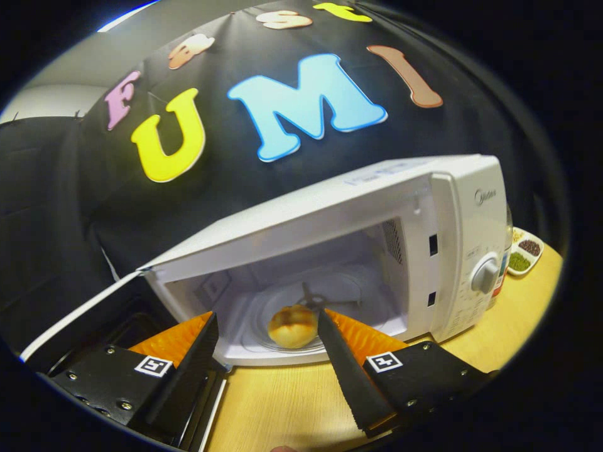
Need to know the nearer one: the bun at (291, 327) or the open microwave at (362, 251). bun
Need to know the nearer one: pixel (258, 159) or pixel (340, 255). pixel (340, 255)
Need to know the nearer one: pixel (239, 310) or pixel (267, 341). pixel (267, 341)
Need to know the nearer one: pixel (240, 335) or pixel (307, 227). pixel (307, 227)
